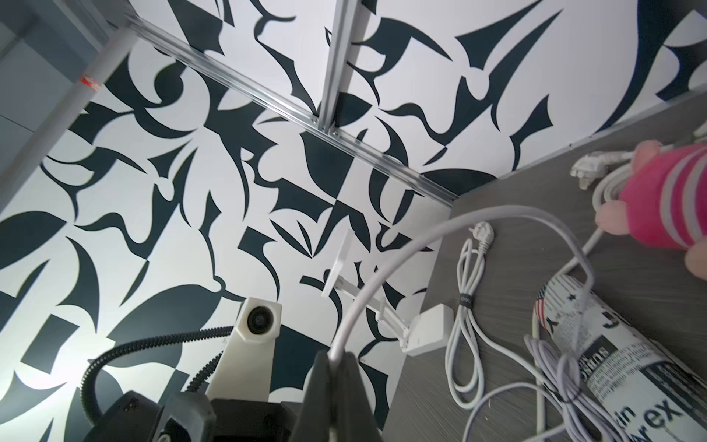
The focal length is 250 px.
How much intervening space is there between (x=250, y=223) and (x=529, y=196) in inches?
22.55

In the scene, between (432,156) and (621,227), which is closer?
(621,227)

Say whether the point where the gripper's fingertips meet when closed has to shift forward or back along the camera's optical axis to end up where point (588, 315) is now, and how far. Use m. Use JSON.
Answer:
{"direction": "forward", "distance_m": 0.138}

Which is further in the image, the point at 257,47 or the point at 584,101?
the point at 257,47

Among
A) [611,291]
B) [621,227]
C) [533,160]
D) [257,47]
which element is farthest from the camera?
[257,47]

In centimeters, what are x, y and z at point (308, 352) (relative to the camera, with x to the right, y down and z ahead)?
(-7.6, 28.2, 58.0)

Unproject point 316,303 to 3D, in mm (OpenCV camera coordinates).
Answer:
(-59, 181, 600)

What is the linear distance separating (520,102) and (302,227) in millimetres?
485

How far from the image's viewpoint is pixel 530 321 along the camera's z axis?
12.76 inches

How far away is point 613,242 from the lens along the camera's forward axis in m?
0.275

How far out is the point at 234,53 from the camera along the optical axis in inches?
22.59

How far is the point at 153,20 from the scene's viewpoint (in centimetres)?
59.6

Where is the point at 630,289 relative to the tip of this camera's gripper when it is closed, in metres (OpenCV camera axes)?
(0.287, 0.011, 0.150)

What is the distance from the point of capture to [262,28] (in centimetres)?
47.5

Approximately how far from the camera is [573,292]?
0.256m

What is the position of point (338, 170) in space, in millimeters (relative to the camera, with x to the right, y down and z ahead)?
(-6, -132, 669)

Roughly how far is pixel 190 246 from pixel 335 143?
428 mm

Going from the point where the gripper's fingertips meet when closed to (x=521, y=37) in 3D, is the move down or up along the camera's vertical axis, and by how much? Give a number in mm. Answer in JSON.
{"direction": "up", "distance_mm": 272}

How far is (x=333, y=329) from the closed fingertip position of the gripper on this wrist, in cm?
53.5

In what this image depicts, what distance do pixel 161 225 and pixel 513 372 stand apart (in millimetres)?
704

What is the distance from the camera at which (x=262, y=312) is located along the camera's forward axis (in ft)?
0.696

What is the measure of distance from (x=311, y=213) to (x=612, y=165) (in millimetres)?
530

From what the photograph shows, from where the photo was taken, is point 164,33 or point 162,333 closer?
point 162,333

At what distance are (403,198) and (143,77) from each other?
0.729 m

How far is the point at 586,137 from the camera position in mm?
384

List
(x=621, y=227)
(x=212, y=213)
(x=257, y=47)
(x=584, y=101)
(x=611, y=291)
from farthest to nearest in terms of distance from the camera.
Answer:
(x=212, y=213) > (x=257, y=47) > (x=584, y=101) > (x=611, y=291) > (x=621, y=227)

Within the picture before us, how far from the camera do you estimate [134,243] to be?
55.6 centimetres
